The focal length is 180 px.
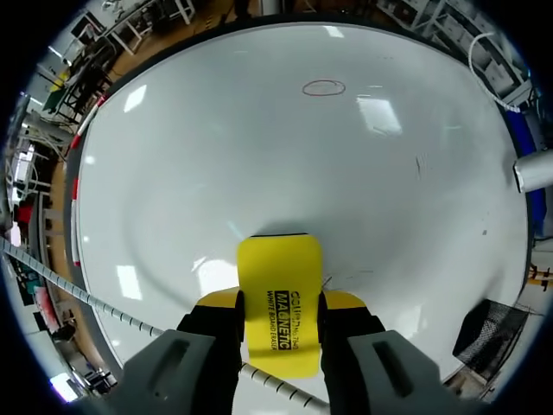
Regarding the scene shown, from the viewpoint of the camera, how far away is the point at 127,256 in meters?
0.134

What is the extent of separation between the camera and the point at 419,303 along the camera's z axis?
0.115 meters

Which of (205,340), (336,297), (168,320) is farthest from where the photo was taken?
(168,320)

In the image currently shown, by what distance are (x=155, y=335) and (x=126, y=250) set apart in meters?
0.096

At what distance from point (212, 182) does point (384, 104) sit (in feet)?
0.566

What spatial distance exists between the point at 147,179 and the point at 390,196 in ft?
0.712

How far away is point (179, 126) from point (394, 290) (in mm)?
242

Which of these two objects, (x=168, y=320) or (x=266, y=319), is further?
(x=168, y=320)

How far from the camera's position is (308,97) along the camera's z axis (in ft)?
0.446

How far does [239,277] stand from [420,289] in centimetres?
15.2

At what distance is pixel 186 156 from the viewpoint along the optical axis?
0.138m

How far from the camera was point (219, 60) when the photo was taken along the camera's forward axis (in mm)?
147

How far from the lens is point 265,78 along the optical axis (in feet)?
0.460

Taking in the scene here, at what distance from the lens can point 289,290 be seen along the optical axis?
0.300ft

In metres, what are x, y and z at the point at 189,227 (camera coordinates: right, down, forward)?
(-0.073, 0.013, 0.133)

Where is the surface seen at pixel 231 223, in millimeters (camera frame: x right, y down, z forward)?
(-37, 9, 131)

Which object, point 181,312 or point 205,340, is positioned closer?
point 205,340

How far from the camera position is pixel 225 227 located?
0.131 meters

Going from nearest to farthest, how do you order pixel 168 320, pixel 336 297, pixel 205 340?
pixel 205 340 < pixel 336 297 < pixel 168 320

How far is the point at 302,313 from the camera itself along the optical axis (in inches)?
3.55

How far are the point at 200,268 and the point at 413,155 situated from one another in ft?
0.677

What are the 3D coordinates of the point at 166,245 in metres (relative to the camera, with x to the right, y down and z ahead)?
(-0.099, 0.029, 0.133)

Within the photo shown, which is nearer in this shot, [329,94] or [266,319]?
[266,319]
